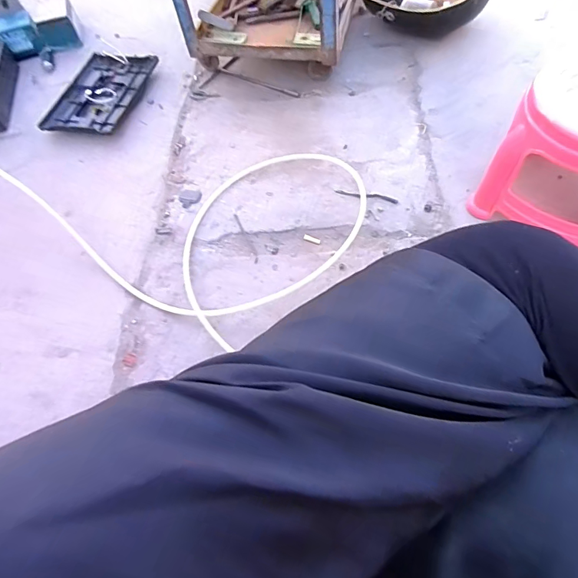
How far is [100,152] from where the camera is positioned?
1081mm

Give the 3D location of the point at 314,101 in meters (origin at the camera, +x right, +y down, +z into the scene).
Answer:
(0.071, -0.493, 1.072)

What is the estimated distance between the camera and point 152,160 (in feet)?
3.399

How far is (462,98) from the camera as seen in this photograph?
99.0 cm

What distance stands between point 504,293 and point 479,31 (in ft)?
4.091

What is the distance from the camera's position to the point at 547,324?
0.189m

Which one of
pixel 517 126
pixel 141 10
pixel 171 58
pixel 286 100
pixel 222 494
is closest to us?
pixel 222 494

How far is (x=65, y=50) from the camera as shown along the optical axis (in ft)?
4.212

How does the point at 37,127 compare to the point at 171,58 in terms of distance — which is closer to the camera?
the point at 37,127

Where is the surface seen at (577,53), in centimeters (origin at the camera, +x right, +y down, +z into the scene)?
(73.9, -60.2, 98.0)

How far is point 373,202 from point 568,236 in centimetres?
37.6

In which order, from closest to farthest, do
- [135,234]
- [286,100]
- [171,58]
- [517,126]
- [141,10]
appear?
[517,126] → [135,234] → [286,100] → [171,58] → [141,10]

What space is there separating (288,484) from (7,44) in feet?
5.065

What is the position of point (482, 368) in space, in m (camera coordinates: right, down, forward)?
(0.087, 0.035, 0.186)

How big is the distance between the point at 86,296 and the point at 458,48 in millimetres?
1099

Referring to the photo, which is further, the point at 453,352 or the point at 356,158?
the point at 356,158

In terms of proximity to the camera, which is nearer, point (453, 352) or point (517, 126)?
point (453, 352)

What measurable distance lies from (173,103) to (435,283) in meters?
1.123

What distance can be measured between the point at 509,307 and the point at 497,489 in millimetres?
79

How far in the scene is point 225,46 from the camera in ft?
3.495

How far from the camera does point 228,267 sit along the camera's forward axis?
883 mm

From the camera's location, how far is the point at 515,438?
6.97 inches

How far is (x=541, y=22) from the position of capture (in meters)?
1.085
